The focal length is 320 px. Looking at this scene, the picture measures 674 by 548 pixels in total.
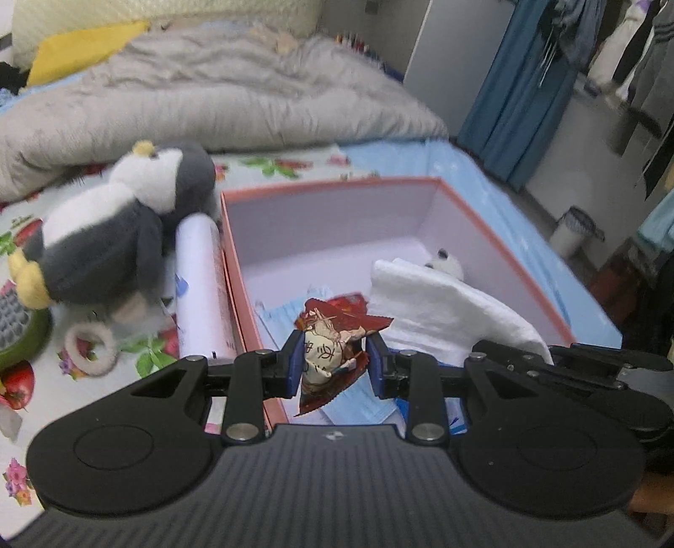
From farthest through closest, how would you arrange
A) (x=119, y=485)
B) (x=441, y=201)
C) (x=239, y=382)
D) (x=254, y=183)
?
(x=254, y=183) > (x=441, y=201) > (x=239, y=382) > (x=119, y=485)

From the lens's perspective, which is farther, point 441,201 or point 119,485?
point 441,201

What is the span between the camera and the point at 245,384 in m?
0.080

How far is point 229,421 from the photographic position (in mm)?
62

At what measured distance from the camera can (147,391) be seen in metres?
0.072

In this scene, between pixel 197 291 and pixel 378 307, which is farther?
pixel 197 291

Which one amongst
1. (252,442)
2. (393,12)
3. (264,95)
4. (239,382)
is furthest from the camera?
(393,12)

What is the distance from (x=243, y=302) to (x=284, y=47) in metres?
1.027

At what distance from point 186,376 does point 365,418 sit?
261 mm

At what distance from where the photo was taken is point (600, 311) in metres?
0.518

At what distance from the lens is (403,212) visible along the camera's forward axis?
0.452m

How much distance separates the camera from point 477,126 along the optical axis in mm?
2047

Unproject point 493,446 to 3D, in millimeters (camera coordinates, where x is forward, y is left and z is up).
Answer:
(50, -31, -36)

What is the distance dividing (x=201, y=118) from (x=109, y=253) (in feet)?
1.116

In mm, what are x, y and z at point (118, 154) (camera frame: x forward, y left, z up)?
(449, 399, 204)

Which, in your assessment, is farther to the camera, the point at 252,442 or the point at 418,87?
the point at 418,87

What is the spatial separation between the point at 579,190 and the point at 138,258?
235.9cm

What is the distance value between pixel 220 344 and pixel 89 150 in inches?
17.98

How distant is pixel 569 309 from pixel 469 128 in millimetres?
2033

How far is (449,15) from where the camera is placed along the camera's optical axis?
51.78 inches

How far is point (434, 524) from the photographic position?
34 mm

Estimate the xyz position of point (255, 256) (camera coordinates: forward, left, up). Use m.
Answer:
(0.399, 0.104, 0.012)

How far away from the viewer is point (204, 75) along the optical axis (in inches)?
25.11
